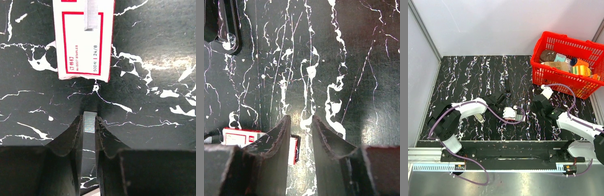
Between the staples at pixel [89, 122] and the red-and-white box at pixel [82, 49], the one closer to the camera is the red-and-white box.
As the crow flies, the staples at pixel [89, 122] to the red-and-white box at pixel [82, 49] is 7.2 centimetres.
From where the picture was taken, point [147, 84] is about 13.2 centimetres away.
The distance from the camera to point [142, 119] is 14.9 centimetres.
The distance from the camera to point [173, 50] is 11.7 centimetres.
